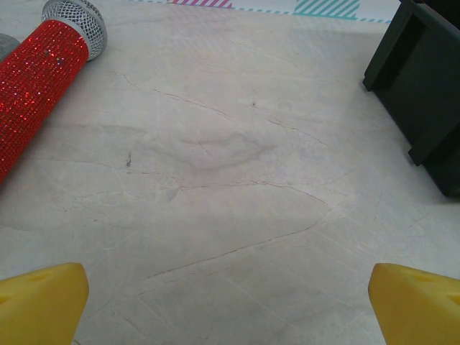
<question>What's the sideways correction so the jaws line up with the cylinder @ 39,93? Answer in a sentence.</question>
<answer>The horizontal offset in the image from the tool tip to the cylinder @ 39,93 is 12.3 cm to the left.</answer>
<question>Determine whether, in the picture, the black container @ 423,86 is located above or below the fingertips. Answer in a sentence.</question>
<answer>The black container @ 423,86 appears above the fingertips in the picture.</answer>
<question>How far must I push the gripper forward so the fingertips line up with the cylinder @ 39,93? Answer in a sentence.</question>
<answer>The approach-axis offset between the TCP and the cylinder @ 39,93 is 12.1 cm.</answer>
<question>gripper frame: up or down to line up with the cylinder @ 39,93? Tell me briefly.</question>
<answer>It's up.</answer>
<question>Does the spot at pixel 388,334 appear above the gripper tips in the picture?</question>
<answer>No.</answer>
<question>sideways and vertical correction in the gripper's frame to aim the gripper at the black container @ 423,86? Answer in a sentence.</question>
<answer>Move the gripper 14.4 cm to the right and 4.0 cm up.</answer>
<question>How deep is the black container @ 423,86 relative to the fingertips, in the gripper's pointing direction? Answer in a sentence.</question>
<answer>The gripper's remaining advance to be level with the black container @ 423,86 is 14.3 cm.</answer>
